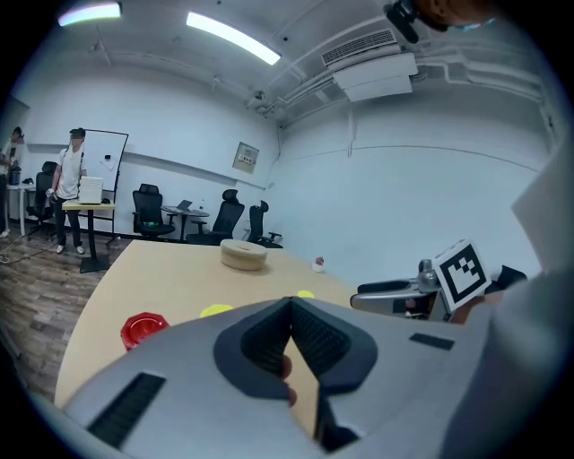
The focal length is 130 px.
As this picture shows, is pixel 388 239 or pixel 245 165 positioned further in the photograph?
pixel 245 165

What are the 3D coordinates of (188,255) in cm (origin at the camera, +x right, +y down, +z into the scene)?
(-44.2, 10.9, 52.3)

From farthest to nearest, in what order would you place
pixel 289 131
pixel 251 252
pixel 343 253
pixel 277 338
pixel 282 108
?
1. pixel 289 131
2. pixel 282 108
3. pixel 343 253
4. pixel 251 252
5. pixel 277 338

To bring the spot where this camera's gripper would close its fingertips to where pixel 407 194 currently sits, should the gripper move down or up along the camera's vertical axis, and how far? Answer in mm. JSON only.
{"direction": "up", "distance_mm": 422}

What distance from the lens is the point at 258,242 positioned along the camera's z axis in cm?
217.1

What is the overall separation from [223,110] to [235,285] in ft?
10.116

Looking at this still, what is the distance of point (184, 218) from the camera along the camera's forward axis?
6.032 ft

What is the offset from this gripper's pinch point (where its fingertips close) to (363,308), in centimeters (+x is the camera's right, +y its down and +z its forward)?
(9.8, 5.6, 4.9)

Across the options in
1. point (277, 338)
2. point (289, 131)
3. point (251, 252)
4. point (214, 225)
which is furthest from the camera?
point (289, 131)

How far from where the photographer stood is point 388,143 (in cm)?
122.7

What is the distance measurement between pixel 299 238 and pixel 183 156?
2.463 metres

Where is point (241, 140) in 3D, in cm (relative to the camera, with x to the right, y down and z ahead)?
(-91.6, -181.5, 233.8)

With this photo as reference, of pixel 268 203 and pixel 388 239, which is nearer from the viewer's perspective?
pixel 388 239

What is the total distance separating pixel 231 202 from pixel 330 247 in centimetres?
152.7

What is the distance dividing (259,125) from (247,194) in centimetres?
154.8

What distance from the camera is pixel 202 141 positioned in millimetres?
1923

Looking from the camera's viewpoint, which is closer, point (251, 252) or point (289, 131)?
point (251, 252)

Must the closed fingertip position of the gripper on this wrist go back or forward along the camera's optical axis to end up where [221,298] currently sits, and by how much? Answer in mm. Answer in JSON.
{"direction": "forward", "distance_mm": 235}

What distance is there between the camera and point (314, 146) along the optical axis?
2093 mm

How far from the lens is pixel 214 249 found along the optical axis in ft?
2.220

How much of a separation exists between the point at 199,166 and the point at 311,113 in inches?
90.84

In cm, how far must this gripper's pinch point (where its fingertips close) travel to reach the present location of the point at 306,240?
198.2

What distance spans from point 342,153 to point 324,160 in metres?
0.307

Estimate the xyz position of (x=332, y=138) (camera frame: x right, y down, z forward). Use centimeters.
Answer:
(70.2, -145.2, 182.7)

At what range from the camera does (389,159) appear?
4.039 ft

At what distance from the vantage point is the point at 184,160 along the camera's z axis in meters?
1.852

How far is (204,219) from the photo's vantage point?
2414 mm
